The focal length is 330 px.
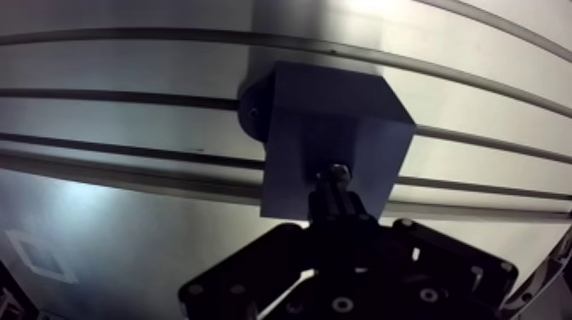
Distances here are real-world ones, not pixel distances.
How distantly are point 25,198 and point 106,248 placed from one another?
11.0cm

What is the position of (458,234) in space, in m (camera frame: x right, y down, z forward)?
(0.187, 0.072, 0.287)

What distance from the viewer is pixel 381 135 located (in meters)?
0.159

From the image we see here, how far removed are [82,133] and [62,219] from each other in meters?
0.117

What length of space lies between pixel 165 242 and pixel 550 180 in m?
0.413

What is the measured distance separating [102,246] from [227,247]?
0.476 feet

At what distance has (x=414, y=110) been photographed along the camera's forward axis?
225 mm

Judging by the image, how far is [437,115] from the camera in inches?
8.91

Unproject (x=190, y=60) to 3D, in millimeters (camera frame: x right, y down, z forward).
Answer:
(-57, -70, 209)

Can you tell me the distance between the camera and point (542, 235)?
0.293 m

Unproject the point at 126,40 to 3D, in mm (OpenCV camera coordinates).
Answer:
(-103, -86, 200)

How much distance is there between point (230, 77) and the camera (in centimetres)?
21.6

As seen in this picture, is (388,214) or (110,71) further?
(388,214)

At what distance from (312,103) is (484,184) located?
0.707 ft

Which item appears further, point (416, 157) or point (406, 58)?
point (416, 157)

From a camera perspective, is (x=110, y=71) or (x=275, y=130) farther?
(x=110, y=71)

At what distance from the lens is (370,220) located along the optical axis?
13.5 centimetres

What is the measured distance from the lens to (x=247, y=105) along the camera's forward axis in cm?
21.8

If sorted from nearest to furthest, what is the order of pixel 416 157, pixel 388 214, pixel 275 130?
pixel 275 130
pixel 416 157
pixel 388 214

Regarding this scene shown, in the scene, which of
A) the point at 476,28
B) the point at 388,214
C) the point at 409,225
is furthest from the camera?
the point at 388,214

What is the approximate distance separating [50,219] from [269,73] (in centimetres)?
28.4

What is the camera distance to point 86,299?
0.395 metres

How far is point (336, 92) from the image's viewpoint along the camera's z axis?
0.571 feet
